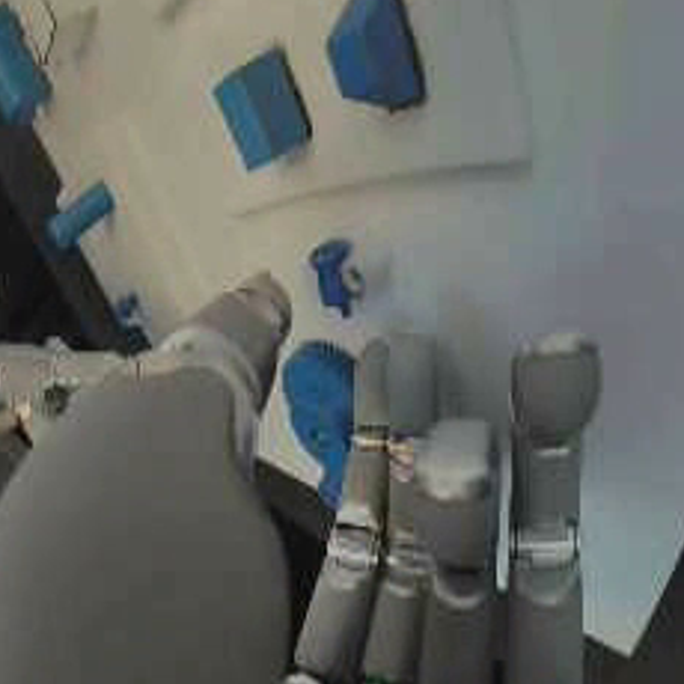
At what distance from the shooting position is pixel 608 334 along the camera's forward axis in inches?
3.56

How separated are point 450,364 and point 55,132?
11.15 inches

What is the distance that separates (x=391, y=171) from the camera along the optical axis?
101 millimetres

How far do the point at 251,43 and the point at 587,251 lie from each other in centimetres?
9.7

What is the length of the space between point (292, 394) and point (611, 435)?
0.405ft

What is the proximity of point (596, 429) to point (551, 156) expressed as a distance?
63 millimetres

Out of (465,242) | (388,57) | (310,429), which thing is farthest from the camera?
(310,429)

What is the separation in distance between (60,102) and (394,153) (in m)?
0.23

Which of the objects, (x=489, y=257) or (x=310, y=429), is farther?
(x=310, y=429)

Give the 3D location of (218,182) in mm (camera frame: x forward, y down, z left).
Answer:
(149, -51, 46)

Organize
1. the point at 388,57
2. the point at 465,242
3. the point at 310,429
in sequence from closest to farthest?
1. the point at 388,57
2. the point at 465,242
3. the point at 310,429

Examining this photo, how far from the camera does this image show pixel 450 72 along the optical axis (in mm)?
79

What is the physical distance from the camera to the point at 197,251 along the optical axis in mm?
185

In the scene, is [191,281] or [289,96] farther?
[191,281]

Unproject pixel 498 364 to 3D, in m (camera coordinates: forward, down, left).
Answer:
(0.117, 0.004, -0.047)

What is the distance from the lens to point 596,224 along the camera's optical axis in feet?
0.27

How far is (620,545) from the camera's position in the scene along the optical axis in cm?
11.5

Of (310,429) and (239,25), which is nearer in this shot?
(239,25)

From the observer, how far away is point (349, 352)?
0.522ft

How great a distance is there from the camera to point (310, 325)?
0.17 meters

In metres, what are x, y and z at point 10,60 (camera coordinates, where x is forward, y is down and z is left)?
(0.174, -0.151, 0.187)

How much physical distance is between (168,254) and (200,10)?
0.12 m

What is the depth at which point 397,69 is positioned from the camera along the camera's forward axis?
0.255 feet
